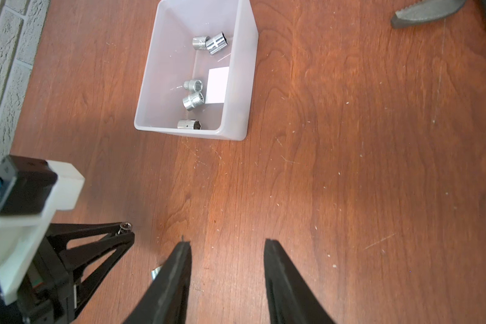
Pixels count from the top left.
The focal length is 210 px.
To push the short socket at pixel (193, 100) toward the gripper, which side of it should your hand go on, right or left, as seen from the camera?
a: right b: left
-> b
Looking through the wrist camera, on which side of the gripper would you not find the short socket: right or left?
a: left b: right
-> b
